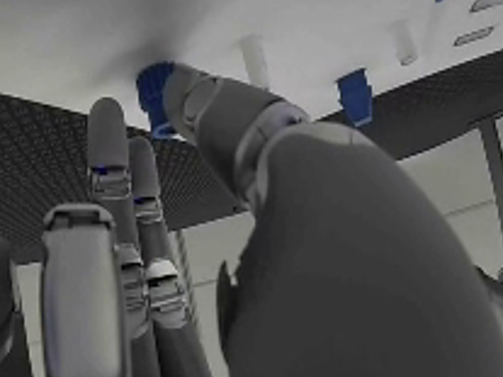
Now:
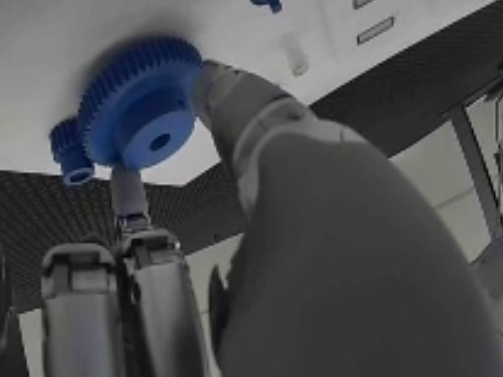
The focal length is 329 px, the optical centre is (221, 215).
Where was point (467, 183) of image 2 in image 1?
[489, 194]
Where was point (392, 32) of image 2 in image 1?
[484, 40]
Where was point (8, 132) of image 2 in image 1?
[91, 68]
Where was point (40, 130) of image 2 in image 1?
[123, 69]
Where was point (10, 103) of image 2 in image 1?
[107, 32]
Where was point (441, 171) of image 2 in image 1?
[461, 177]
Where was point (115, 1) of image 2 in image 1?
out of view
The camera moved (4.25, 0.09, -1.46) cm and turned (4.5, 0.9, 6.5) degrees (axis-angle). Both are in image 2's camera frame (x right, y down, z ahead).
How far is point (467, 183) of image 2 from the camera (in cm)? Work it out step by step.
In image 1: (489, 194)
Lens distortion: too large to triangulate
Depth ≈ 110.3 cm
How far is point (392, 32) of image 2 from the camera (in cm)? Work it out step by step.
In image 1: (484, 40)
Lens distortion: too large to triangulate
Depth ≈ 18.8 cm
